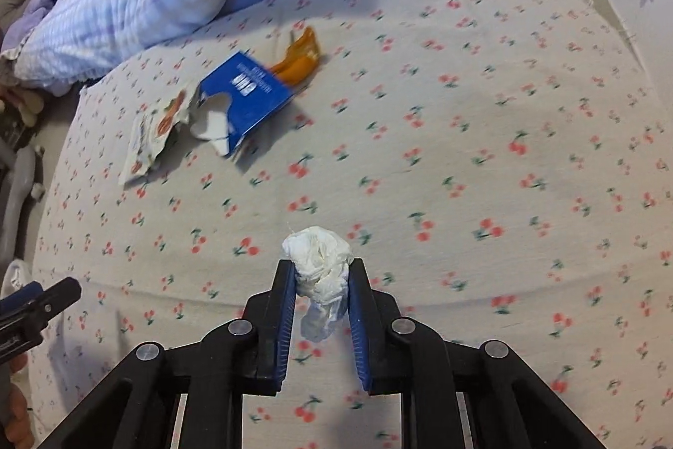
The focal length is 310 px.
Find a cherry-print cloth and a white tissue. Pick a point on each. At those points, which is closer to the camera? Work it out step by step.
Cherry-print cloth: at (481, 135), depth ≈ 18.5 cm
White tissue: at (320, 255), depth ≈ 11.8 cm
Compare the depths: 11.8 < 18.5
Closer to the camera: white tissue
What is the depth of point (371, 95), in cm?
21.8
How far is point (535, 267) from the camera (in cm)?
14.4
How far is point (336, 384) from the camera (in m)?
0.147
